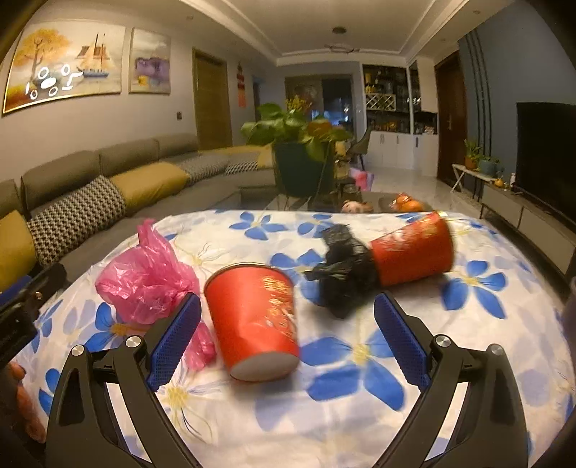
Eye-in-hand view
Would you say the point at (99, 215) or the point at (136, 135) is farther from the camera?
the point at (136, 135)
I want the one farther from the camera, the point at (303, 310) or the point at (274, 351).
the point at (303, 310)
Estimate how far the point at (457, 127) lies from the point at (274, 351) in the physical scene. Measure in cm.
around 403.1 centimeters
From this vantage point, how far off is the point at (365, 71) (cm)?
around 356.6 centimeters
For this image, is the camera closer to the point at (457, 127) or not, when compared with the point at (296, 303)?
no
